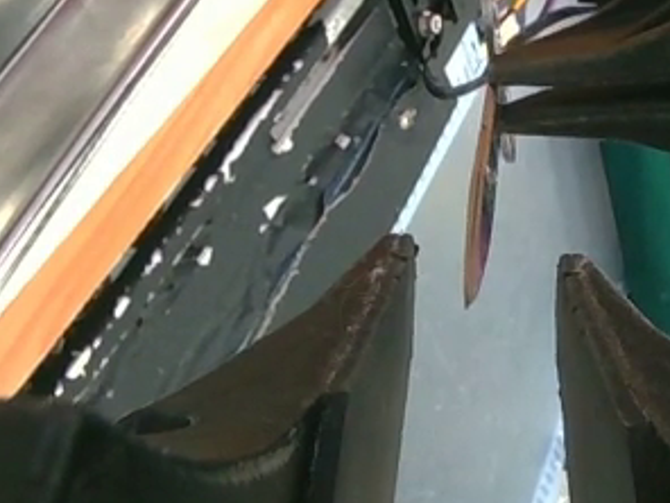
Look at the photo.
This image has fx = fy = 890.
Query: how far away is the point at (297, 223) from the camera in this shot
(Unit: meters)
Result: ~0.397 m
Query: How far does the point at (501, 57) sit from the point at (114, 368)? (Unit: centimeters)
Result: ~18.1 cm
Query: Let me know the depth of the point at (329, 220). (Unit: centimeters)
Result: ~41.5 cm
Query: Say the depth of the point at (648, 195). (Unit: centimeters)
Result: ~76.2 cm
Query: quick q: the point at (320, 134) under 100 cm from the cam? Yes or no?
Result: yes
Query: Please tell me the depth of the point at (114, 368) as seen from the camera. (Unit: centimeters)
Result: ~32.5 cm
